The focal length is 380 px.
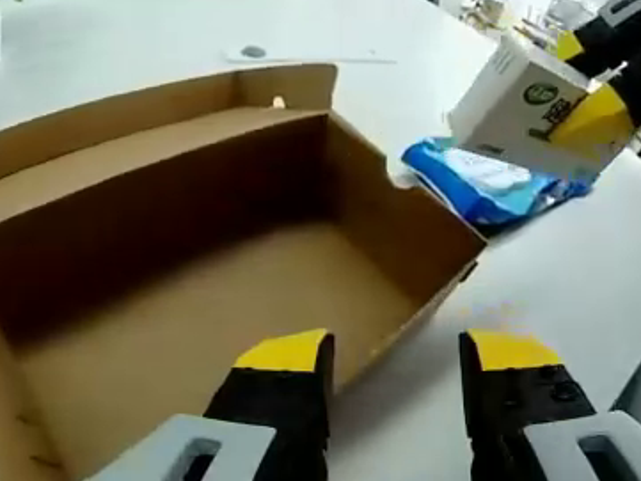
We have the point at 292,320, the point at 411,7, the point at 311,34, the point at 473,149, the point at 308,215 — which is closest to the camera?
the point at 473,149

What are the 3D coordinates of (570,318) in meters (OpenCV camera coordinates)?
(0.223, 0.084, 0.287)

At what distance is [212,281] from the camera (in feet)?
0.857

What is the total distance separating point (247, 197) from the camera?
0.277m

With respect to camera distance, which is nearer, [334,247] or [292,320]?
[292,320]

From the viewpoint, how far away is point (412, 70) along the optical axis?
0.562 metres

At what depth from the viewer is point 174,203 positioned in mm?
236

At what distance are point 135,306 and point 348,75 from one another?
16.66 inches

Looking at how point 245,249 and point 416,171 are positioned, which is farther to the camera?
point 416,171

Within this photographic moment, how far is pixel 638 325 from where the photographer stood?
0.285 m

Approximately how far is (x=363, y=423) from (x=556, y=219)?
1.074 feet

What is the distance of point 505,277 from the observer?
0.309 m

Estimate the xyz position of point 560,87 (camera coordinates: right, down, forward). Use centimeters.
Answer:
(11.5, -7.1, 14.3)

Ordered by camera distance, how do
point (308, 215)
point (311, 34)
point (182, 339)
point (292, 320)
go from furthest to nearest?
1. point (311, 34)
2. point (308, 215)
3. point (292, 320)
4. point (182, 339)

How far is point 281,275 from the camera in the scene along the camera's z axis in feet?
0.904

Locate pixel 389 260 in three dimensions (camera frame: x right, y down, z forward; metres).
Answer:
(0.052, 0.015, 0.281)

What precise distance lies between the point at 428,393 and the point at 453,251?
10.0 centimetres

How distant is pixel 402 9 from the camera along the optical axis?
818mm

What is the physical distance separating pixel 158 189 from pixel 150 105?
0.150 meters

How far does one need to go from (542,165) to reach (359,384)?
0.180m

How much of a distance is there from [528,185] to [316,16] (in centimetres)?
53.6

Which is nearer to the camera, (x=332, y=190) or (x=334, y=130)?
(x=334, y=130)

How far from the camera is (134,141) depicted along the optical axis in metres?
0.282
